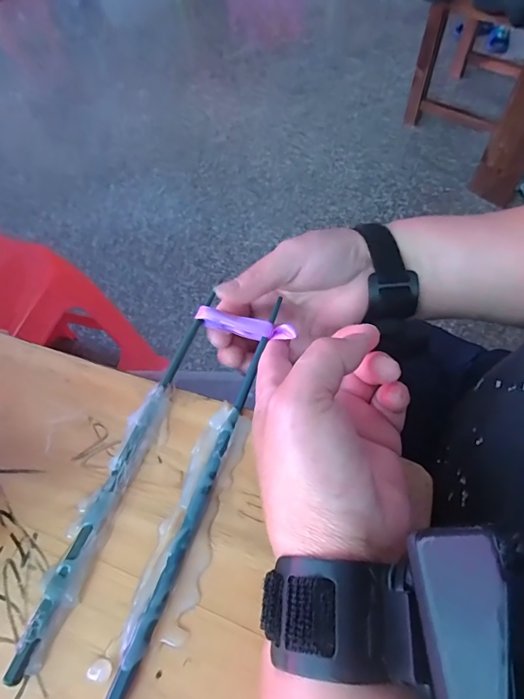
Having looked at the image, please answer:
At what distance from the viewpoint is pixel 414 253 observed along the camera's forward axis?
28.4 centimetres

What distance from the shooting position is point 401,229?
28.8 cm

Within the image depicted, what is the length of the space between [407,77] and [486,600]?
197.7cm

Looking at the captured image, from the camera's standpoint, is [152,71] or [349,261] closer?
[349,261]

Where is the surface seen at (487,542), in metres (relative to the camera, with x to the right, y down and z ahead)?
(0.068, 0.058, 0.126)

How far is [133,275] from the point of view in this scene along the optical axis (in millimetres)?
1240

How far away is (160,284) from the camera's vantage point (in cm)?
121.3

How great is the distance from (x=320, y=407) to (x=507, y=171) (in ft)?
4.51

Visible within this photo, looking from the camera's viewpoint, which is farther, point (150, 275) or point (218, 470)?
point (150, 275)

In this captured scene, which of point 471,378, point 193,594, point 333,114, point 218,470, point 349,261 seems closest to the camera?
point 193,594

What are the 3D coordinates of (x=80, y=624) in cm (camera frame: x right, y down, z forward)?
(-8.6, 13.1, 19.7)

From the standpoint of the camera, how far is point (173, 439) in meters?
0.24

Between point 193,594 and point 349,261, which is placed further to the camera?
point 349,261

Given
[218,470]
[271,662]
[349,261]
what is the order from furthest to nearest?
[349,261] → [218,470] → [271,662]

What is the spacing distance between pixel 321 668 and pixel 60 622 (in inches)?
5.27

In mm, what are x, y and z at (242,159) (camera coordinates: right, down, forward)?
(-69, -666, 1459)

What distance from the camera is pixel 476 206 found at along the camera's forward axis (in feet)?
4.30

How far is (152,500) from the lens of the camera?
8.85 inches

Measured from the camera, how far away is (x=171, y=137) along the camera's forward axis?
1.55m

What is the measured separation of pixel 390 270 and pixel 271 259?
84 mm

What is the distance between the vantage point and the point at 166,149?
148.6cm

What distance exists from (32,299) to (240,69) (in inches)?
61.65

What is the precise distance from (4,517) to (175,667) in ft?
0.39
